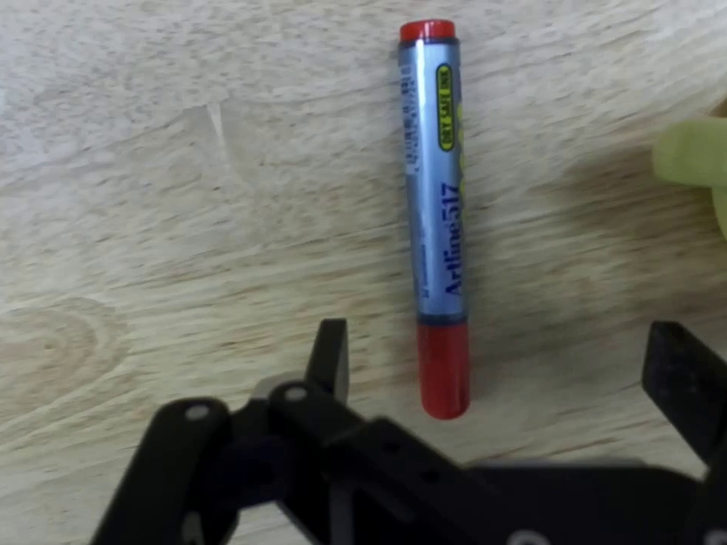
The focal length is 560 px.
Depth-wise, point (687, 407) or the marker near (439, 181): which comes first?
Point (687, 407).

In the actual world, the marker near (439, 181) is how far from point (107, 476)?
16.8 cm.

Estimate the distance from the camera to point (63, 85).
18.4 cm.

Range to point (107, 476)?
21.8 cm.

Less than 40 cm from the camera: is that where point (526, 327) is?
Yes.

